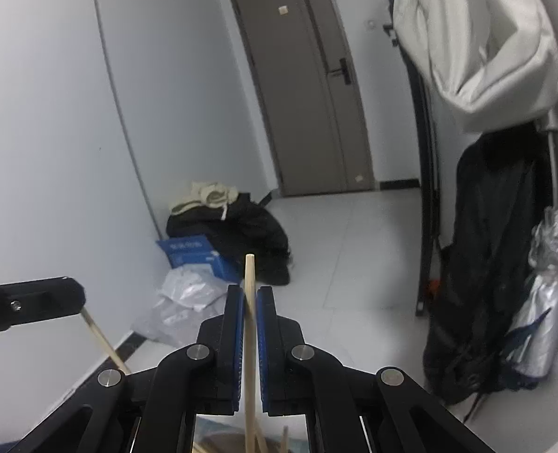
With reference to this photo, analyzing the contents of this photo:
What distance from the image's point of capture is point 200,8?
1614mm

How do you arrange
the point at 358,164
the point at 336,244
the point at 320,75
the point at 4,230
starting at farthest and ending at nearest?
the point at 358,164 > the point at 320,75 > the point at 336,244 > the point at 4,230

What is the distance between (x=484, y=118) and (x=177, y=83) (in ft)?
5.297

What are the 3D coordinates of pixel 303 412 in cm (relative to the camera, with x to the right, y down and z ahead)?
(0.8, 5.4, 7.1)

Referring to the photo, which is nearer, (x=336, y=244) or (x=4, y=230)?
(x=4, y=230)

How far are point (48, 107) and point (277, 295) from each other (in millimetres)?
1252

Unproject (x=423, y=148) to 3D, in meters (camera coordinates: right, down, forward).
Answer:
(0.401, -0.210, 0.704)

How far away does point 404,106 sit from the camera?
191.7 cm

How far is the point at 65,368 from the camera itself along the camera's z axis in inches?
29.20

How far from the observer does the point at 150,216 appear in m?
1.239

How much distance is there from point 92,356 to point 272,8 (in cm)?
258.5

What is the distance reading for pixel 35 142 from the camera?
695 millimetres

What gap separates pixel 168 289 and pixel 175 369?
4.062 ft

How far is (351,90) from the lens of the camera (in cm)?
200.8

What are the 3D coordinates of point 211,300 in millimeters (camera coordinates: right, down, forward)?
(-272, 303, 1125)

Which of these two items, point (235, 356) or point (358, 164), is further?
point (358, 164)

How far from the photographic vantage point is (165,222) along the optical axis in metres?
1.335

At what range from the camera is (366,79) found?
1923 millimetres

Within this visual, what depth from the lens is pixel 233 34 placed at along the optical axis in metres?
2.004

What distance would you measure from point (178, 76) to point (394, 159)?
1700 mm

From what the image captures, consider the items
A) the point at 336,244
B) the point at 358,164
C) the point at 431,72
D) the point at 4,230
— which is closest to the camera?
the point at 431,72

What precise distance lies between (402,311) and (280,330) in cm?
108.3
